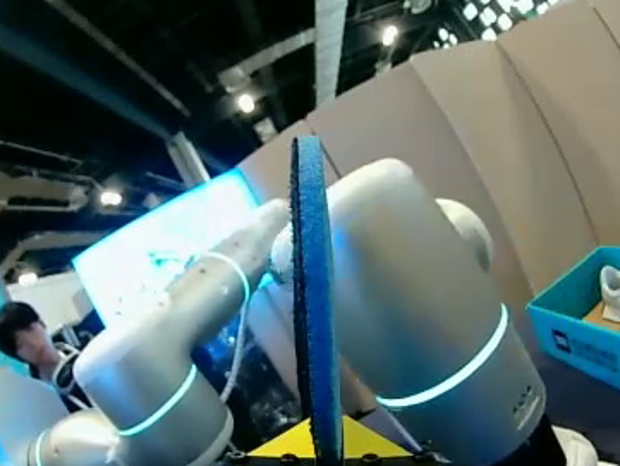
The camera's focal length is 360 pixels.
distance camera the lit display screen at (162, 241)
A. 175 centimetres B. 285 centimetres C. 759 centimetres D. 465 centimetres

A. 175 centimetres

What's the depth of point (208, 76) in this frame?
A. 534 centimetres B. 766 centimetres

A. 534 centimetres

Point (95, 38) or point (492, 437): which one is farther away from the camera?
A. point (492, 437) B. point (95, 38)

B. point (95, 38)

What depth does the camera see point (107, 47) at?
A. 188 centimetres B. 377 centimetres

B. 377 centimetres

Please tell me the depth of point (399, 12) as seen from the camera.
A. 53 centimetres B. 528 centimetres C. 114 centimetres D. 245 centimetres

B. 528 centimetres

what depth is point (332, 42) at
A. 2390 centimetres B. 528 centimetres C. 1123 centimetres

B. 528 centimetres

